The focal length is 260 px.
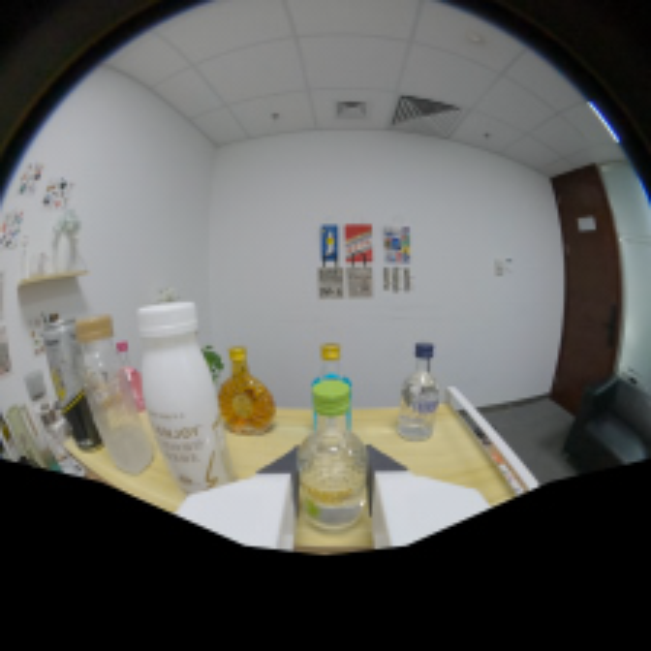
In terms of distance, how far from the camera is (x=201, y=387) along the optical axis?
13.5cm

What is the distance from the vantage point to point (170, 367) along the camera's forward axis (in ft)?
0.401

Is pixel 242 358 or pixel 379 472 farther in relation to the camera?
pixel 242 358

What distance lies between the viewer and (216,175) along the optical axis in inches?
69.87

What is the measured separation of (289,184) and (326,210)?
384 mm

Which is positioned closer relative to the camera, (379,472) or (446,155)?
(379,472)

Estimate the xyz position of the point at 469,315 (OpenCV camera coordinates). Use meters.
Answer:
(1.194, -0.100, 1.874)

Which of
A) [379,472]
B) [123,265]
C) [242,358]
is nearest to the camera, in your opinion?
[379,472]

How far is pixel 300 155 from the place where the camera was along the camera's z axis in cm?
171.7

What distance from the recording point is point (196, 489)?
0.427 feet

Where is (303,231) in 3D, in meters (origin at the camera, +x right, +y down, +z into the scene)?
(-0.167, -0.734, 1.836)

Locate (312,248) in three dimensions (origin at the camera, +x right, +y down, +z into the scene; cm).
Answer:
(-10.0, -59.6, 185.7)

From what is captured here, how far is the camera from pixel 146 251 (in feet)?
3.754

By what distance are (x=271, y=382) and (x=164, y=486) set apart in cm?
197.9

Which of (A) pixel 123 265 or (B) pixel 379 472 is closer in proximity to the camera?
(B) pixel 379 472

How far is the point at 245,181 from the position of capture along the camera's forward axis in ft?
5.833

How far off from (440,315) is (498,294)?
2.014ft

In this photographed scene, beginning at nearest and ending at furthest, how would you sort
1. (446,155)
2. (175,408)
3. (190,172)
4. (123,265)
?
(175,408) → (123,265) → (190,172) → (446,155)

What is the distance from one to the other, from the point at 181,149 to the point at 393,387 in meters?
2.525

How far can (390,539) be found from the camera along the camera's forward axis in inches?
1.94

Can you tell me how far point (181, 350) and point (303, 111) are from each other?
6.772ft

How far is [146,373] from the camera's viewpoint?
0.398 ft

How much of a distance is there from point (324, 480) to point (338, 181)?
80.33 inches
